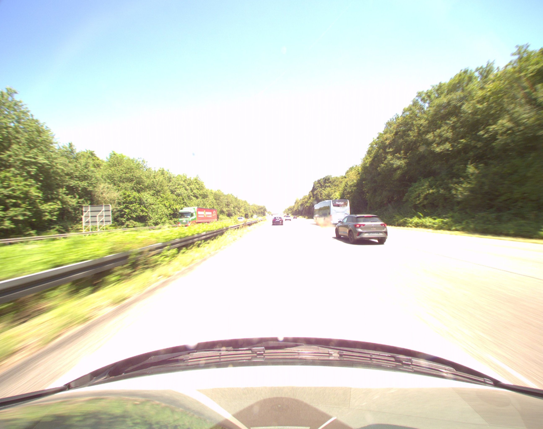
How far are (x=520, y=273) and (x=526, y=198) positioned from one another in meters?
15.0

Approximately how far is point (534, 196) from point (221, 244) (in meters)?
20.4

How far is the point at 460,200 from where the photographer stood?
1945 cm

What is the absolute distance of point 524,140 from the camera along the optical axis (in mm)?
14214

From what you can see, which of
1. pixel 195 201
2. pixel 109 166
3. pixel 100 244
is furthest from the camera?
pixel 195 201

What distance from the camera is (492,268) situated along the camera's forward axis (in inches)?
218

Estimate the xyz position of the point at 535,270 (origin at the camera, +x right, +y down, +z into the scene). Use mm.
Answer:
(6755, 1457, 5276)

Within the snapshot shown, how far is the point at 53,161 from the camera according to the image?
83.9 ft

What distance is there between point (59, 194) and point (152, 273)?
3419 cm

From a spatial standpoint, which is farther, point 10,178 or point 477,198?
point 10,178

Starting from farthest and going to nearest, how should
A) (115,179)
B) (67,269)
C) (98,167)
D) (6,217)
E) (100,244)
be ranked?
1. (98,167)
2. (115,179)
3. (6,217)
4. (100,244)
5. (67,269)

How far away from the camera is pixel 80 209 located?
1221 inches

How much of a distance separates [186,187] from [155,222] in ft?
83.4

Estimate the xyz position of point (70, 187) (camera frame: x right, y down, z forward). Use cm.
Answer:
(-3592, -442, 3565)

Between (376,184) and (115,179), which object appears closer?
(376,184)

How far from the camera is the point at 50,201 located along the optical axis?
26.4m

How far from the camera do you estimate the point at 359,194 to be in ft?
138

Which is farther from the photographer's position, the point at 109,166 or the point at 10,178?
the point at 109,166

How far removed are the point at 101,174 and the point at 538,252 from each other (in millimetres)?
51619

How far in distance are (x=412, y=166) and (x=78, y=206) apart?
48911mm

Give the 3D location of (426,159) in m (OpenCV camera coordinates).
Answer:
(19.25, -6.78, 25.84)

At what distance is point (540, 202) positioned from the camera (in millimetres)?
13645

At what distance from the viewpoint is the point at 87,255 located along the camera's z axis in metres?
3.92
